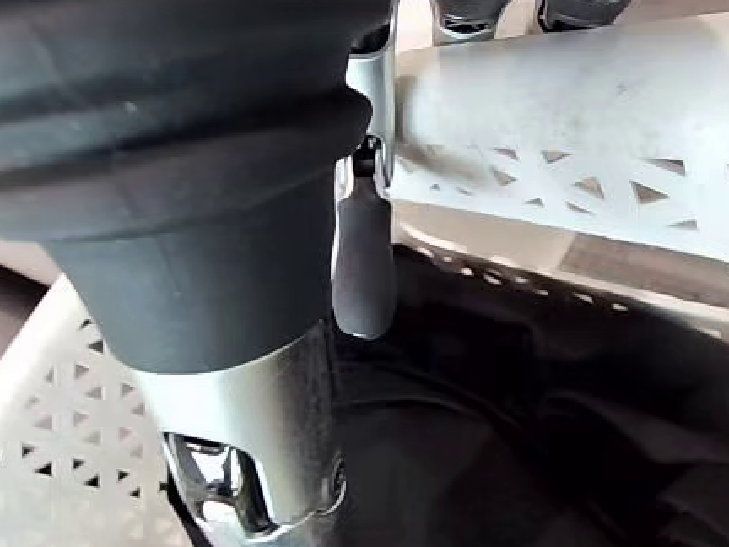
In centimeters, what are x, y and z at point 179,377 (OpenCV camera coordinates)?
(-2.3, 1.3, 6.4)

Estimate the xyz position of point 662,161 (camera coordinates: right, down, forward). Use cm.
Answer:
(5.3, -2.0, 9.0)

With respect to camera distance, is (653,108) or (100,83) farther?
(653,108)

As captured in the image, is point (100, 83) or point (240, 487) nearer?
point (100, 83)

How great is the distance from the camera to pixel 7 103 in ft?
0.151

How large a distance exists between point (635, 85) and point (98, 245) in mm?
88

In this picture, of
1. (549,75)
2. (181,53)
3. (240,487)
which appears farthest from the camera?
(549,75)

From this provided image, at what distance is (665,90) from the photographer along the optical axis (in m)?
0.085

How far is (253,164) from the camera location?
5.1cm

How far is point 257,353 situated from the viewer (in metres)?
0.064

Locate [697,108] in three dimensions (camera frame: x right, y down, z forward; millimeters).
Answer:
(55, -27, 82)

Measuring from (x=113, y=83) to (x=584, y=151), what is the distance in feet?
0.281

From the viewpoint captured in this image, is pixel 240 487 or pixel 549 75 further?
pixel 549 75

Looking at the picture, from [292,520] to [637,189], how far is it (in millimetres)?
84

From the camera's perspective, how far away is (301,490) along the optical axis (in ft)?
0.251

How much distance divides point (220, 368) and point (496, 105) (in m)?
0.081

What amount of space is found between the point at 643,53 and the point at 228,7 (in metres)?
0.076

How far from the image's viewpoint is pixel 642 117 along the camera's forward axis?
3.49 inches

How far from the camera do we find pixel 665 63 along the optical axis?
8.4cm

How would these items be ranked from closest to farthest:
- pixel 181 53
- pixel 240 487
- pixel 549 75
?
pixel 181 53
pixel 240 487
pixel 549 75

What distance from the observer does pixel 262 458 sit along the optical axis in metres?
0.071

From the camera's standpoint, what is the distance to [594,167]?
100 mm

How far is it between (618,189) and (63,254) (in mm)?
94
